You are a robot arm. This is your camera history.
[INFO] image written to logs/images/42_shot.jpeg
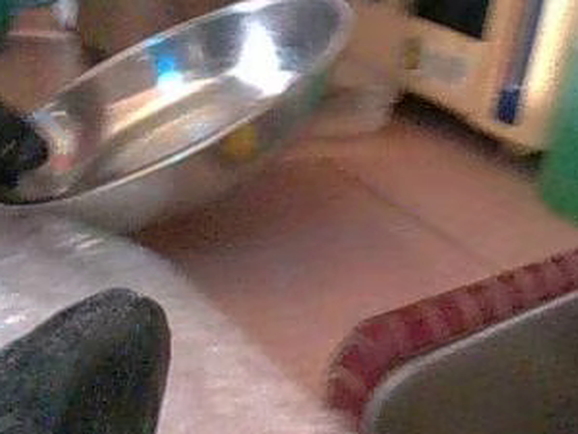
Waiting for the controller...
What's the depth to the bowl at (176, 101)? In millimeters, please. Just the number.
369

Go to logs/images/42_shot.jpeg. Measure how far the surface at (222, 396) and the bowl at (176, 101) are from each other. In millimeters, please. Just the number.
196

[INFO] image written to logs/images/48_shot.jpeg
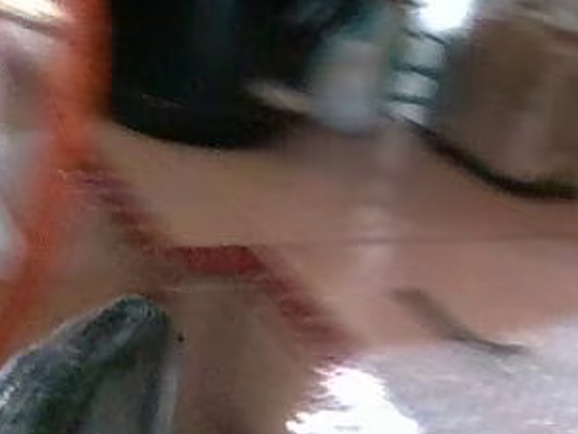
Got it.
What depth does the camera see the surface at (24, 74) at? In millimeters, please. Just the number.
526

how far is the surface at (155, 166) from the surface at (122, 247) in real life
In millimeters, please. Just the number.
88

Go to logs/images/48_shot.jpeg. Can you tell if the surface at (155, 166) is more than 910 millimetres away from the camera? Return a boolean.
False

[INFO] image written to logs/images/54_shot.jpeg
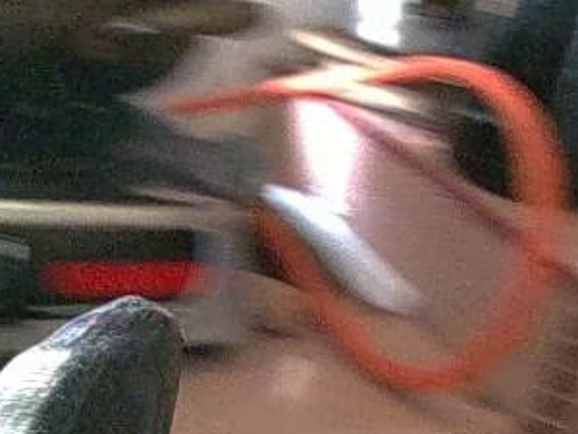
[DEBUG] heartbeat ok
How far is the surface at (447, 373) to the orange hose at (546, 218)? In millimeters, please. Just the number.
108

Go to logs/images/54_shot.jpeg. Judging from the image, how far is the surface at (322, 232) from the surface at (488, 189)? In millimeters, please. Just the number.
154

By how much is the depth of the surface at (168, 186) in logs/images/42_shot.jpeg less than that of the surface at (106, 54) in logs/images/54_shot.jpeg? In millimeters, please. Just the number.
198

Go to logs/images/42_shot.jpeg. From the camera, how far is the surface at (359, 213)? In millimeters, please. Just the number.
359

